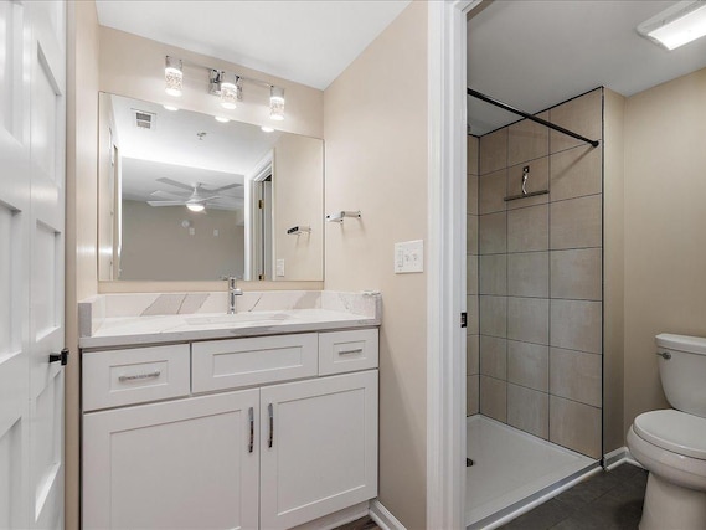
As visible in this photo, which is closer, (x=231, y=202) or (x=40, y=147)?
(x=40, y=147)

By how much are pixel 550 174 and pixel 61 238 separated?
8.54 ft

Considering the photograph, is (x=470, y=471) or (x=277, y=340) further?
(x=470, y=471)

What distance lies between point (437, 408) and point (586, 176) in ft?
5.76

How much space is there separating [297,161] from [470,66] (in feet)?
3.59

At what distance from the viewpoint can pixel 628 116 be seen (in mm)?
2290

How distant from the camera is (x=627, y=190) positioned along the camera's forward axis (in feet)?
7.49

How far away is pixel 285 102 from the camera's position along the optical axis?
218cm

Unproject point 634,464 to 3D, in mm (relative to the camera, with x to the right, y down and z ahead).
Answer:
(1662, 1179, 2190)

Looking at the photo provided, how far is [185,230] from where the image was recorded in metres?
1.95

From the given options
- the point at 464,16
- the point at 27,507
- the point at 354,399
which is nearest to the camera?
the point at 27,507

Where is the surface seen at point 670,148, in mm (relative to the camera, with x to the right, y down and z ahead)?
(1802, -662, 2106)

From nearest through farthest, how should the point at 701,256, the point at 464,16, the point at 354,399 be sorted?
the point at 464,16 < the point at 354,399 < the point at 701,256

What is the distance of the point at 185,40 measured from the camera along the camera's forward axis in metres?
1.82

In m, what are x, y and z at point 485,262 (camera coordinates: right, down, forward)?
(1.04, -0.02, 2.91)

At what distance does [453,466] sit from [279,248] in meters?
1.41

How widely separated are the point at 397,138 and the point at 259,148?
0.89 meters

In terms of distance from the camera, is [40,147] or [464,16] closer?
[40,147]

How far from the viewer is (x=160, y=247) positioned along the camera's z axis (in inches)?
74.6

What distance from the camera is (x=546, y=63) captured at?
1957 mm

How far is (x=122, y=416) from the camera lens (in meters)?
1.21

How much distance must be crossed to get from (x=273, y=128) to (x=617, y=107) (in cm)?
208

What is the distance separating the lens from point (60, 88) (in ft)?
3.43
